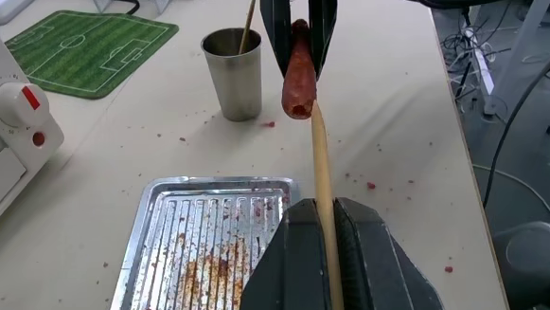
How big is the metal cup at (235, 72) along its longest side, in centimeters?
about 9.5 cm

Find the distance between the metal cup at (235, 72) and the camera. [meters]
about 0.358 m

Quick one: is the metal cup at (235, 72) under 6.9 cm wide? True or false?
true

